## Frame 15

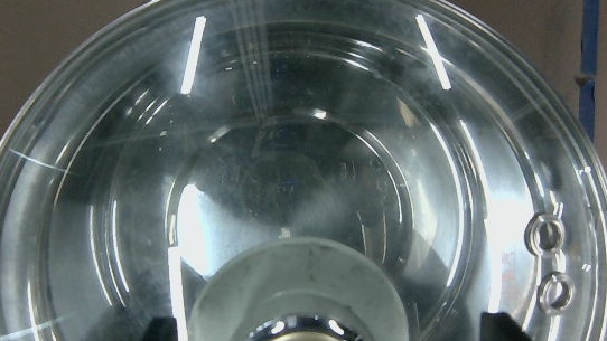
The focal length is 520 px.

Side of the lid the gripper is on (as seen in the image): left
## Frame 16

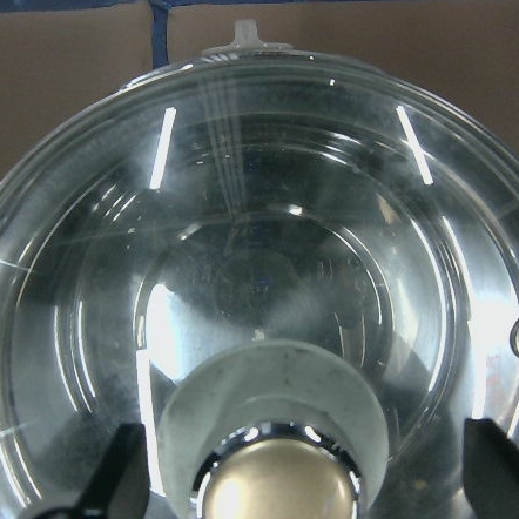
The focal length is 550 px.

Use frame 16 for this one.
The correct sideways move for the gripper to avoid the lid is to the left.
